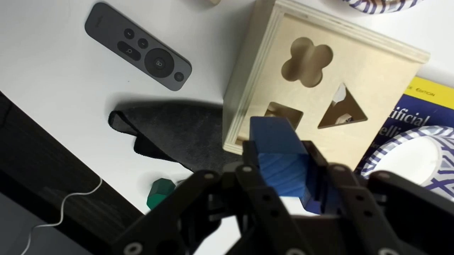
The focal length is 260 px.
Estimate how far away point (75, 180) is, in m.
1.39
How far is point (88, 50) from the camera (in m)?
0.34
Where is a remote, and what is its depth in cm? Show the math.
Location: (117, 33)
Endpoints: (127, 61), (147, 32)
Apparent size = √((147 − 127)² + (61 − 32)²) = 35 px
Physical size ≈ 4.6 cm
Depth = focal length × physical size / apparent size = 260 × 4.6 / 35 = 34.2 cm
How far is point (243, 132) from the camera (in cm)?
25.0
